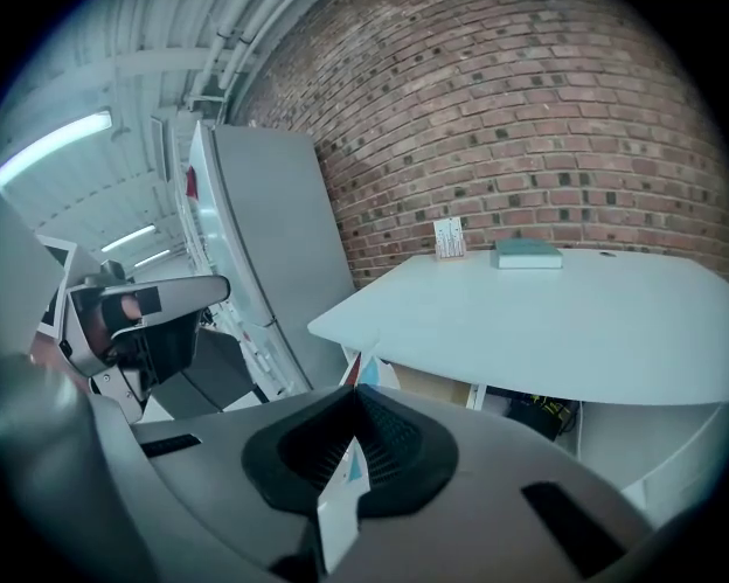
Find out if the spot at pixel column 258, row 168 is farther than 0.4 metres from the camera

yes

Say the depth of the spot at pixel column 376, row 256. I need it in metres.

About 0.895 metres.

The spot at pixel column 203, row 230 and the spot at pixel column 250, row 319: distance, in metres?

It's about 0.529 metres.

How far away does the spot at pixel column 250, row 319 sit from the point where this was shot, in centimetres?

About 70.2 centimetres from the camera.

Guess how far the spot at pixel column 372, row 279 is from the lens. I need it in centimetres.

The camera is 98.3 centimetres from the spot at pixel column 372, row 279.

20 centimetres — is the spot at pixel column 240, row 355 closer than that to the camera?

no

